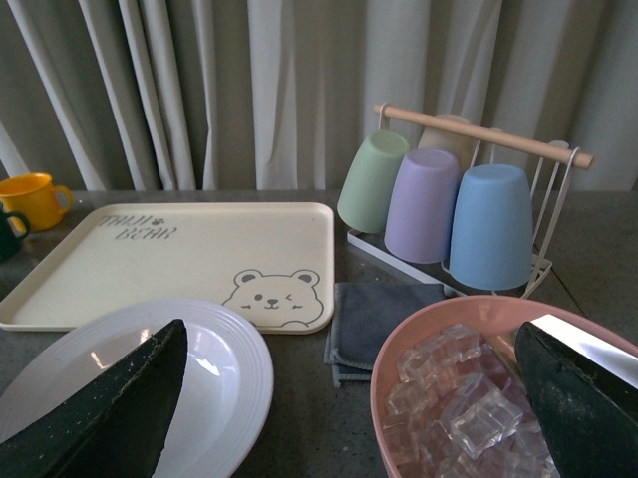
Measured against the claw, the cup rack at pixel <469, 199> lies right.
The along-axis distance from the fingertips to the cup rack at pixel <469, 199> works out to twenty-six centimetres.
